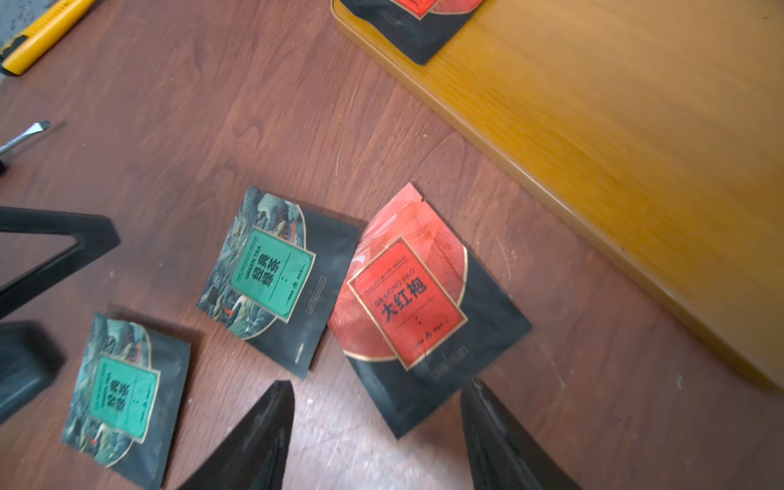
Verify: TCP axis passes within 3 cm of the red bag near <407, 301>. (yes/no)
Answer: Yes
What's the approach distance from the fingertips to the red bag near <407, 301>? [centimeters]
Answer: About 5.1 cm
Relative to the gripper, how far over to the left or right is the green bag near <276, 276>? [centimeters]
Answer: Left by 6.0 cm
How far ahead, along the approach direction, is the green bag near <276, 276> from the gripper fingers? [centimeters]
Answer: About 7.1 cm
